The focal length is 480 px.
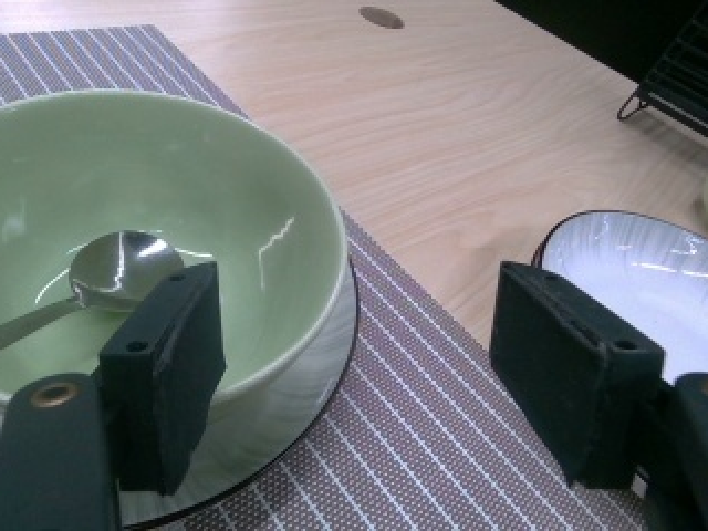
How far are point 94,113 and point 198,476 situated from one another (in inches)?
4.94

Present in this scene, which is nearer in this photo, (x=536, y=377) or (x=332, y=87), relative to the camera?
(x=536, y=377)

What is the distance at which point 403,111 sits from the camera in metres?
0.38

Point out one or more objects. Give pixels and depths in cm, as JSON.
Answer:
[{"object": "bowl", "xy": [9, 186], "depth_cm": 14.6}, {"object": "spoon", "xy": [116, 266], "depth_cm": 15.8}]

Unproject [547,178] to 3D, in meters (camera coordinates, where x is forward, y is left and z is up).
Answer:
(0.372, -0.144, 0.066)

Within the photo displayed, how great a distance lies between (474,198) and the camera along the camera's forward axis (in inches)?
12.74

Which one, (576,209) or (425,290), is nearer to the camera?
(425,290)

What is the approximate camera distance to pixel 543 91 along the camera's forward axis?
48.9 centimetres

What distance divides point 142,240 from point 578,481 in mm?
151

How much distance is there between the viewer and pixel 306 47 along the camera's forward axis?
0.40m

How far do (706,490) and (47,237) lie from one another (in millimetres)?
185

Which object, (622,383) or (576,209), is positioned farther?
(576,209)

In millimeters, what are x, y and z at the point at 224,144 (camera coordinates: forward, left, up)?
(176, 49, 45)

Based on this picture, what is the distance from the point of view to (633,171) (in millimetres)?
425

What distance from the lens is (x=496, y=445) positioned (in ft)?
0.67

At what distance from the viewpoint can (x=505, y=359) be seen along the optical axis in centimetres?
10.0

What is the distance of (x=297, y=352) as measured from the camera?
0.11 metres

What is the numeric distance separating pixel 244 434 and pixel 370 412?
0.06 metres
